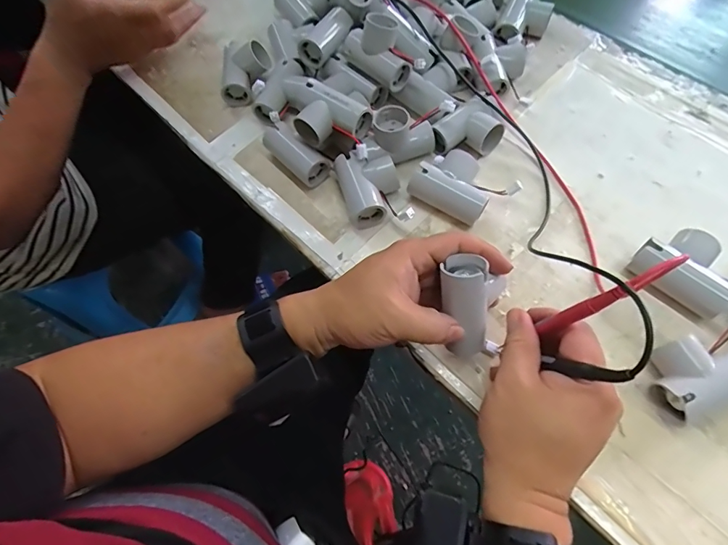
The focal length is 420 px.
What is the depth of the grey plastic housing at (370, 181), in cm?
41.4
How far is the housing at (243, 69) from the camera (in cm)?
49.2
